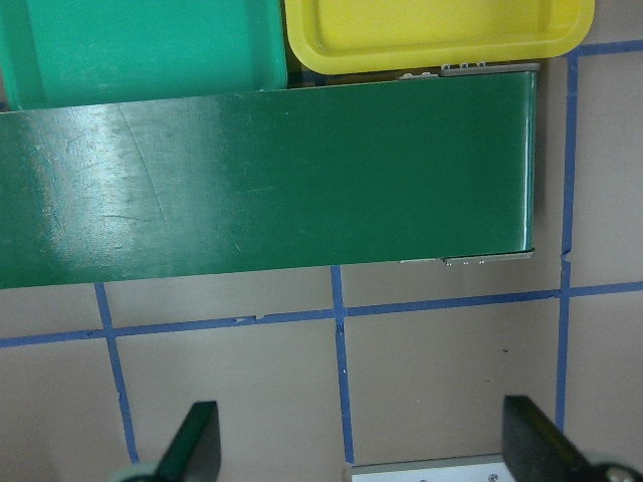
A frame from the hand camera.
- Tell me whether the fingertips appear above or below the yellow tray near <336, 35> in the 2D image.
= below
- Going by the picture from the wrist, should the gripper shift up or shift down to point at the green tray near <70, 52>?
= up
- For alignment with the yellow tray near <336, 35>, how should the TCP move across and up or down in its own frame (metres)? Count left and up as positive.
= 0.001, 0.215
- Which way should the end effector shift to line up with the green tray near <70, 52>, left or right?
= left
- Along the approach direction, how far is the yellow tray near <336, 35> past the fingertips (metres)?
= 0.293
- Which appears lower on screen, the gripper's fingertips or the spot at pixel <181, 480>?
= the spot at pixel <181, 480>
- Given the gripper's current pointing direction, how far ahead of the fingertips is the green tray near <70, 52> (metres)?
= 0.292
